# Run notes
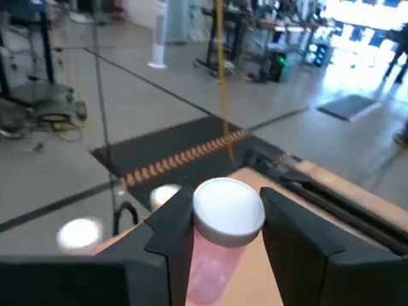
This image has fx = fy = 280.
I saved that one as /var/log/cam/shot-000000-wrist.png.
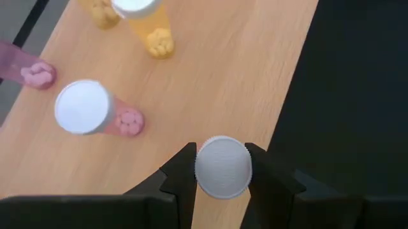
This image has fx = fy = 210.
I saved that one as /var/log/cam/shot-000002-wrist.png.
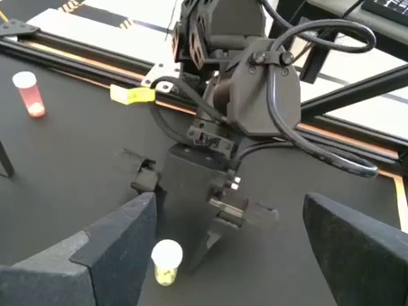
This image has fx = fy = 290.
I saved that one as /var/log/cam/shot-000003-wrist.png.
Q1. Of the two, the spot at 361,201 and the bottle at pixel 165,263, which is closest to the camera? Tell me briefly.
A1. The bottle at pixel 165,263 is in front.

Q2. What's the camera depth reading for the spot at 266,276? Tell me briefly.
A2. I'd say 0.32 m.

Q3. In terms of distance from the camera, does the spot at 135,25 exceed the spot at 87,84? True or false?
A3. True.

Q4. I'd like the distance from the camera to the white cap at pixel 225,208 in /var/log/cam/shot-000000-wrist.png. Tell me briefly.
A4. Looks like 0.10 m.

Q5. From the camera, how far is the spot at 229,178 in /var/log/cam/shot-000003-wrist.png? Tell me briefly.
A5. Somewhere near 0.25 m.

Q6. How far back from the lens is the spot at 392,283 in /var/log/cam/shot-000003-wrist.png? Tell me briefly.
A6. Looks like 0.06 m.

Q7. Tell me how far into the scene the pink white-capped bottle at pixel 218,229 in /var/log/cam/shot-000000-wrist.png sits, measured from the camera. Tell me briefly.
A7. It's about 0.09 m away.

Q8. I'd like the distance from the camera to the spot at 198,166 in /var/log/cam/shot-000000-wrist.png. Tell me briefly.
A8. The depth is 2.14 m.

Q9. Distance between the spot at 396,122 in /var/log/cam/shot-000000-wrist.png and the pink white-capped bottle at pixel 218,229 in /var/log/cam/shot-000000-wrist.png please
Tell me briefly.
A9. It comes to 4.46 m.

